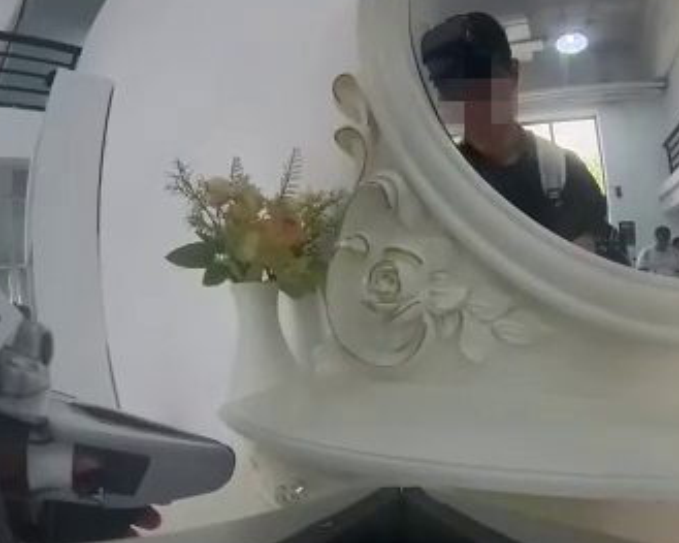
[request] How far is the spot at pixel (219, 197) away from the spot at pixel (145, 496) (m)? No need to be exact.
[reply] 0.29 m
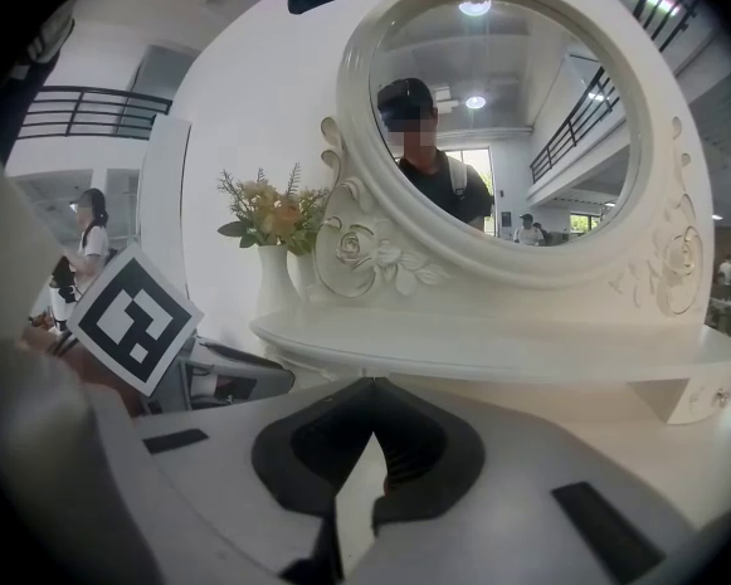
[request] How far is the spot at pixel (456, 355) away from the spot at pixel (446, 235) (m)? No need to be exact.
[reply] 0.14 m
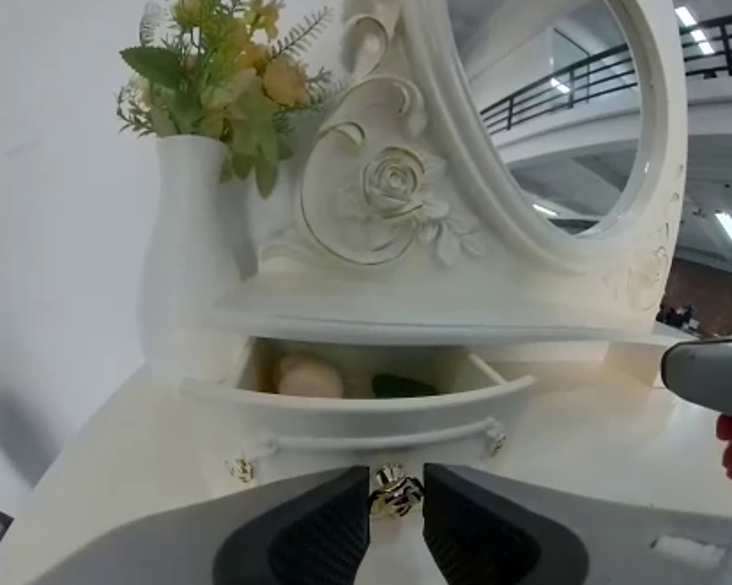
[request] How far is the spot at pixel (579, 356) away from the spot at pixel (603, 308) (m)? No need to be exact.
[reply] 0.09 m
